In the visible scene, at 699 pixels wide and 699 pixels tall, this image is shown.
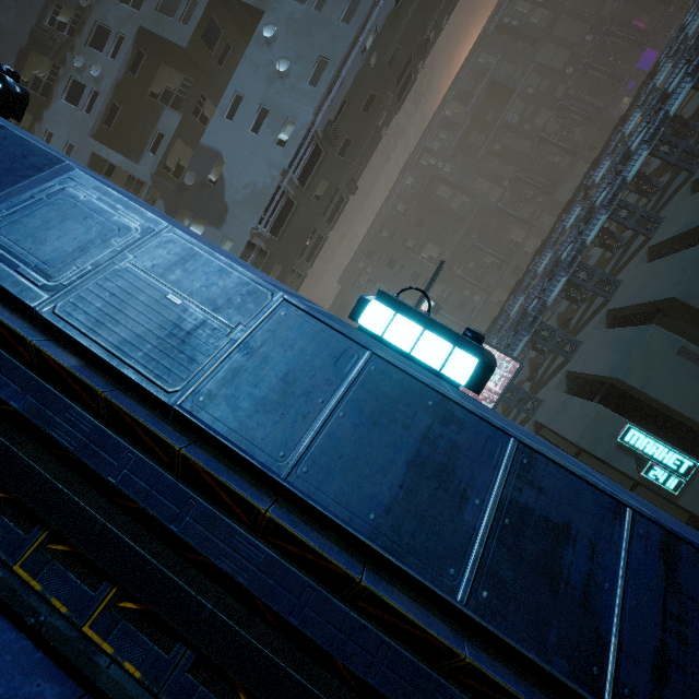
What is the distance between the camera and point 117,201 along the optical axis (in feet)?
7.90

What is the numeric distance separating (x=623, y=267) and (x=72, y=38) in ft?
96.8

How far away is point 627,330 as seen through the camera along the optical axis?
1236cm

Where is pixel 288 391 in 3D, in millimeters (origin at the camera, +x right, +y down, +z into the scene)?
(-328, 227, 1891)

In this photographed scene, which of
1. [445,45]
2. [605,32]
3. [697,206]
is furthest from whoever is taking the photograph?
[445,45]

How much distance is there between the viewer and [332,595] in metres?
1.61

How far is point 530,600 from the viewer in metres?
1.56

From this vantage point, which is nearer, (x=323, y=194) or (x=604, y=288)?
(x=604, y=288)

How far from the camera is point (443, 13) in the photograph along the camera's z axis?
874 inches

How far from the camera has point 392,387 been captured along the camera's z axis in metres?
2.00

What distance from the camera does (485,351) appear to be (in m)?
2.96

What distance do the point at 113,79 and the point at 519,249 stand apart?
34829 millimetres

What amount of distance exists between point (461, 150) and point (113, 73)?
35.8 metres

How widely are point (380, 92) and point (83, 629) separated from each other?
26.0 m

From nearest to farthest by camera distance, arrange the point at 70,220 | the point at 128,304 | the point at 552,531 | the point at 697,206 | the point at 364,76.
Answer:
the point at 552,531
the point at 128,304
the point at 70,220
the point at 697,206
the point at 364,76

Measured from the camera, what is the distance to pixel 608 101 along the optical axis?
3481 cm

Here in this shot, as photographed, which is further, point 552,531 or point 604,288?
point 604,288

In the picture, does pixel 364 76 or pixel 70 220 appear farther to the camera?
pixel 364 76

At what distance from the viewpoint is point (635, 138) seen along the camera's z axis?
1695cm

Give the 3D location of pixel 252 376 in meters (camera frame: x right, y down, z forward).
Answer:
(-0.53, 0.15, 1.90)

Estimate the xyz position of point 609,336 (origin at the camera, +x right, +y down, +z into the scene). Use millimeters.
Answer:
(9870, -476, 13242)

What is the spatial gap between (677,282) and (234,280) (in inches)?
570

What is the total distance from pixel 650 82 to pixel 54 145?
33.8 m
